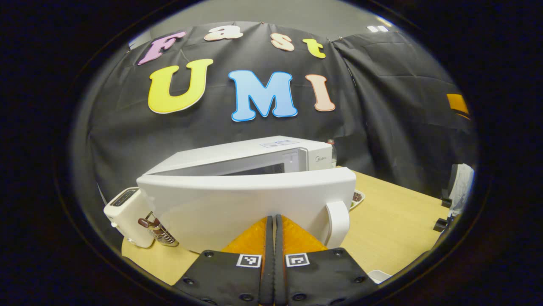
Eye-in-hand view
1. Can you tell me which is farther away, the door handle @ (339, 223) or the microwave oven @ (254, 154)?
The farther one is the microwave oven.
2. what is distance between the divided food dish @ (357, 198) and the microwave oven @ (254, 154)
Straight line: 0.454 meters.
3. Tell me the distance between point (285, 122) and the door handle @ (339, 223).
It's about 0.633 meters.
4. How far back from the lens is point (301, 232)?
Somewhere near 0.105 meters.
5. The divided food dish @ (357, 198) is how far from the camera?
Approximately 0.433 meters.
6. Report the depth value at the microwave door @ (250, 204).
Looks like 0.137 meters.
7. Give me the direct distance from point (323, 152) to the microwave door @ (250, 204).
Best guess: 0.226 meters.
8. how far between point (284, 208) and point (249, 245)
Approximately 0.065 meters.
